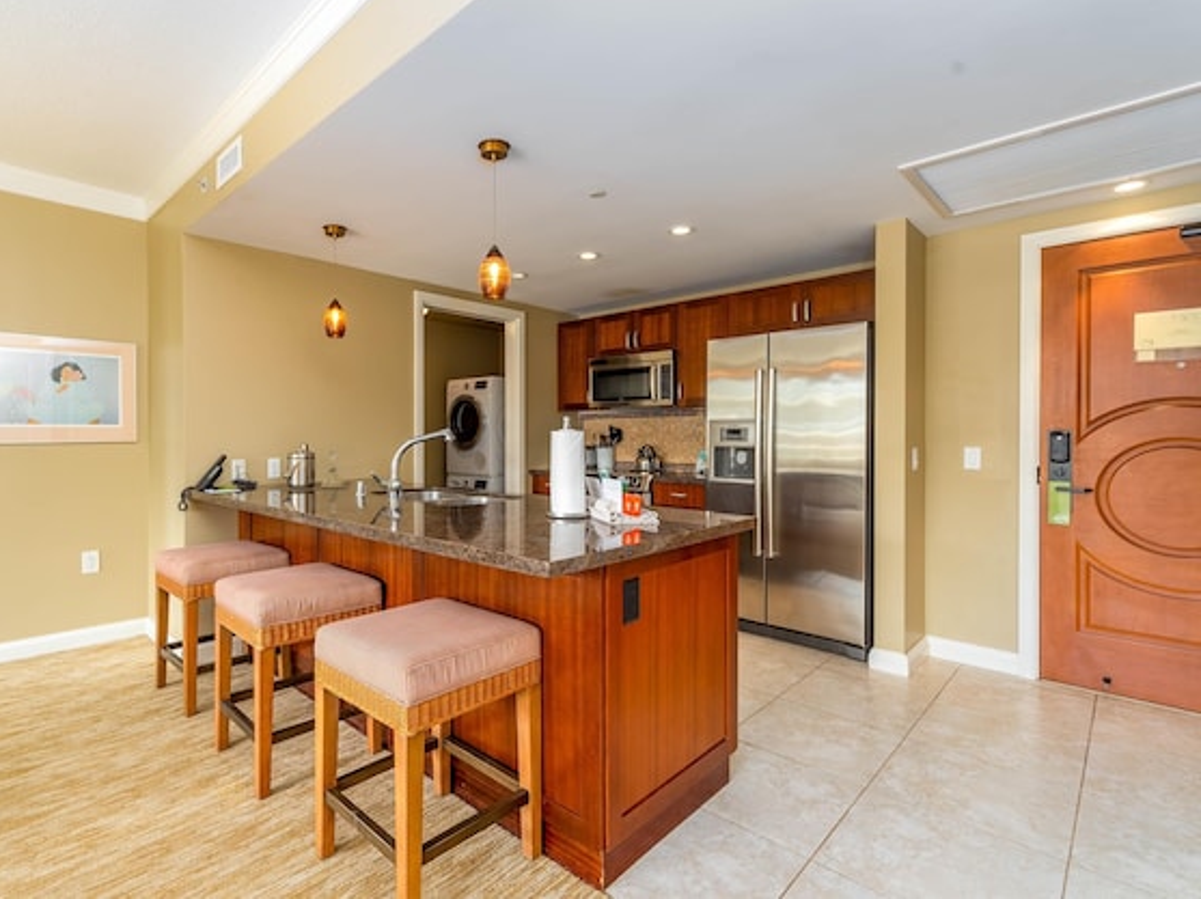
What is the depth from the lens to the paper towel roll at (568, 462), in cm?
205.7
